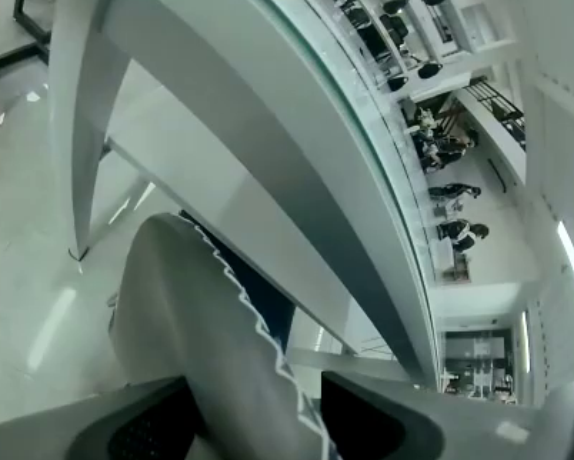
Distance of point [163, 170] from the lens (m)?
0.219
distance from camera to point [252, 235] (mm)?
299
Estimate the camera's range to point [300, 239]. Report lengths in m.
0.387
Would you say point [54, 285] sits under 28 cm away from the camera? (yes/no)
no
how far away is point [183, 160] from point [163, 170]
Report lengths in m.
0.032
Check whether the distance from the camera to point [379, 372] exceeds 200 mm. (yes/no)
yes
